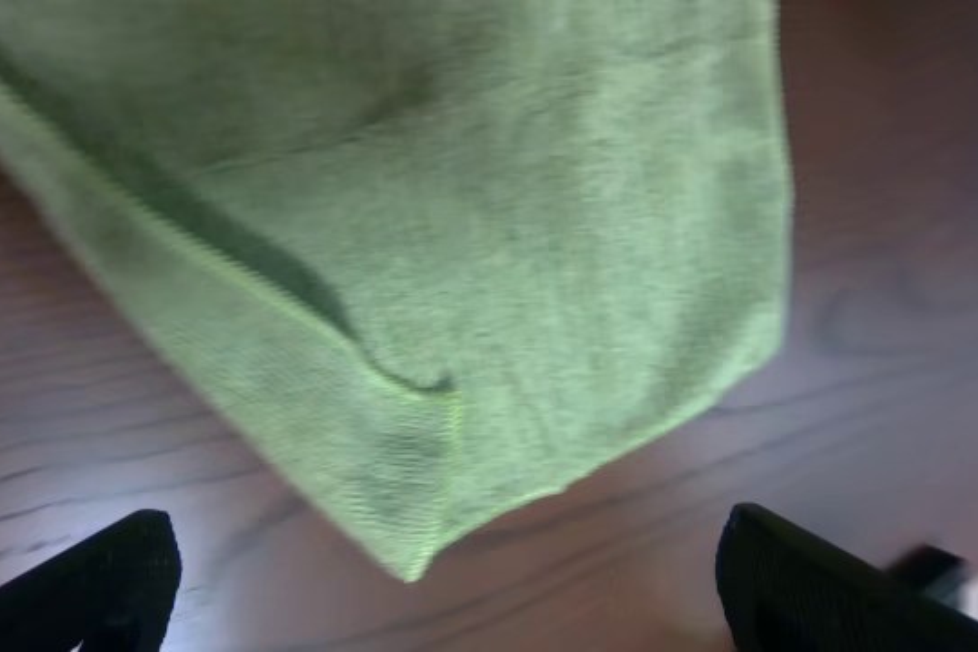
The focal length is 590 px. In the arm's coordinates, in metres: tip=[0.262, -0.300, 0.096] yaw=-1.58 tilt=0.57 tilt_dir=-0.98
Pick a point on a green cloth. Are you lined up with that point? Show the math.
Green cloth: pixel (419, 207)
Spot straight below the gripper: (285, 395)
Offset right in the picture ≈ 0.048 m
Offset up in the picture ≈ 0.059 m
Picture right, in the arm's axes = (cos(yaw), sin(yaw)) = (cos(-1.58), sin(-1.58)) = (-0.009, -1.000)
Picture up, in the arm's axes = (-sin(yaw), cos(yaw)) = (1.000, -0.009)
Move = offset right × picture right + offset up × picture up = 0.048 × (-0.009, -1.000) + 0.059 × (1.000, -0.009) = (0.059, -0.049) m
Goal = tip + move = (0.262, -0.300) + (0.059, -0.049) = (0.321, -0.349) m
Length of the move = √(0.059² + (-0.049)²) = 0.077 m
Lined up (within 0.02 m)? 0.077 ≥ 0.02, so no
